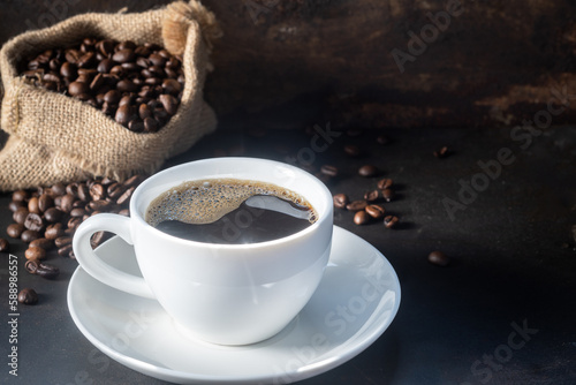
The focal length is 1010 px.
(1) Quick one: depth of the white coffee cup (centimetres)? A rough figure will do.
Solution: The white coffee cup sits about 43 cm away.
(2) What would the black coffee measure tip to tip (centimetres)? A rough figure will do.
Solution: 8 cm, roughly.
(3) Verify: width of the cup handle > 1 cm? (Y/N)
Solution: Y
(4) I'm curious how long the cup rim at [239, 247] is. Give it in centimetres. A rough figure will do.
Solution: Around 9 cm, longest side.
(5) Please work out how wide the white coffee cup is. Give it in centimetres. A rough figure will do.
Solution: That'd be about 8 cm.
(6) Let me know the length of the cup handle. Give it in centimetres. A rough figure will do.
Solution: Roughly 5 cm.
